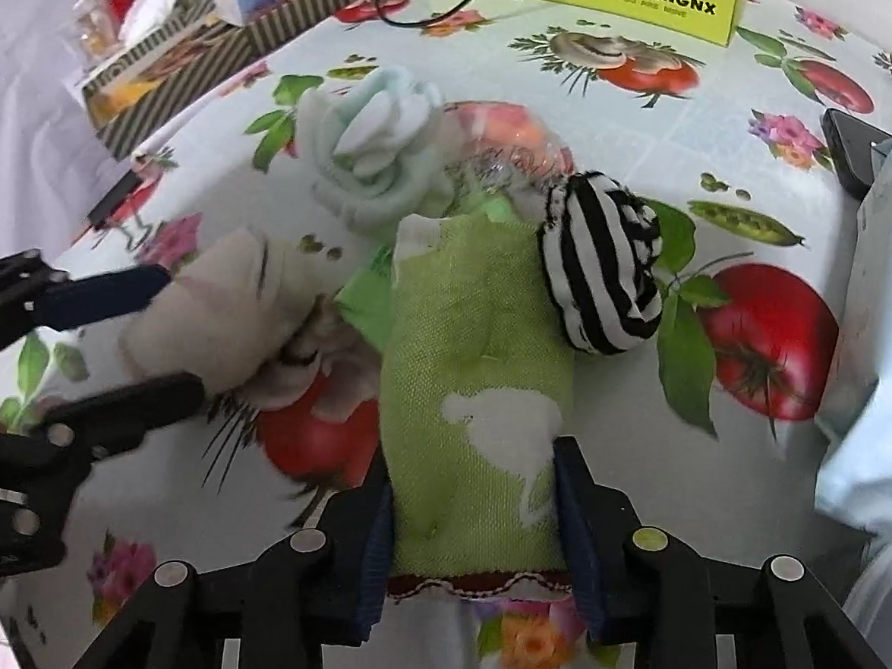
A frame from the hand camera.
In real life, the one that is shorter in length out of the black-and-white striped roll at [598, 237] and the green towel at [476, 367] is the black-and-white striped roll.
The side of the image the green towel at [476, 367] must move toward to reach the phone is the right.
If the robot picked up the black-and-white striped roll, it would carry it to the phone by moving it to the right in the frame.
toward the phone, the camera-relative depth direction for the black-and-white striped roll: farther
